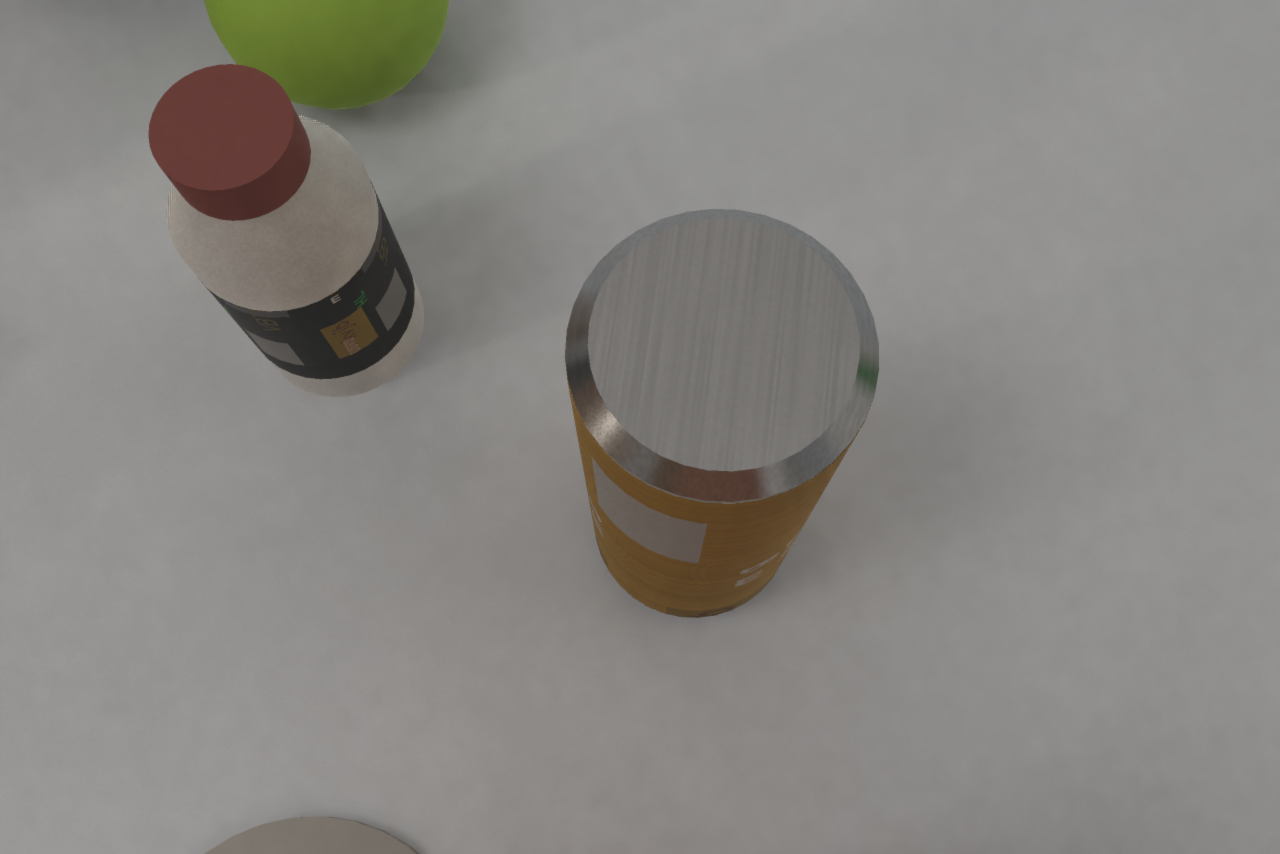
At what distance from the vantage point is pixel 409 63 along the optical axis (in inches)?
13.03

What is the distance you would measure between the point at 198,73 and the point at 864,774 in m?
0.229

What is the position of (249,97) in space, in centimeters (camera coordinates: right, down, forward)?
(-8.2, -6.9, 24.2)

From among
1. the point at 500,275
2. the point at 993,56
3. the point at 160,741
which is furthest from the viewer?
the point at 993,56

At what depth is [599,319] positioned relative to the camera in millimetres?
193

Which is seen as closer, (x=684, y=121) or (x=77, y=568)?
(x=77, y=568)

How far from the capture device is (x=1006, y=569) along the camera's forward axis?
31.5cm

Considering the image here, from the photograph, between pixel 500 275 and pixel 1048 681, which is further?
pixel 500 275

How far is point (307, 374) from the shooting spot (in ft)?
1.030

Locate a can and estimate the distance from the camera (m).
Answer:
[714, 400], 0.189 m

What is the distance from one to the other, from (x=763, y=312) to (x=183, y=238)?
14.2 cm

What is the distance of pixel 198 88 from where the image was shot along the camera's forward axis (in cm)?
24.3

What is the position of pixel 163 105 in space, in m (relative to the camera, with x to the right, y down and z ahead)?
(-0.099, -0.067, 0.242)

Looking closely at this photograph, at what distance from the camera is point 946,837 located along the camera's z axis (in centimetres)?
29.4

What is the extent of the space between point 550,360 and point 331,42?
10.4cm

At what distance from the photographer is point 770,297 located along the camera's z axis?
0.194 meters

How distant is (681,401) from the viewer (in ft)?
0.618

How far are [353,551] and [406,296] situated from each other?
7.1 cm
